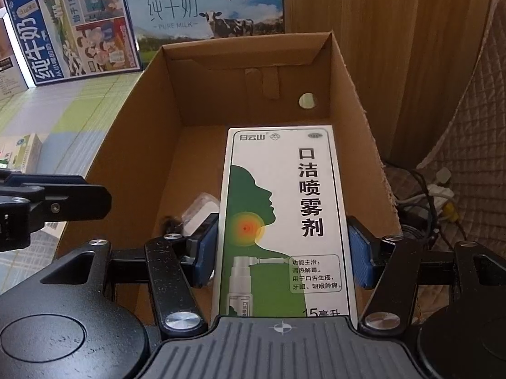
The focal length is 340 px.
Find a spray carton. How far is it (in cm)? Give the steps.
Location: (288, 217)
Opposite edges: (219, 219), (346, 223)
Size in pixels = √((346 − 219)² + (223 − 219)²) = 127 px
True size ≈ 4.9 cm
Distance = focal length × true size / size in pixels = 340 × 4.9 / 127 = 13.1 cm
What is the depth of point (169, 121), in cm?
41.2
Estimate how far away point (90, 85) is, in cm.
58.9
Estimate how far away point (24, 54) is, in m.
0.548
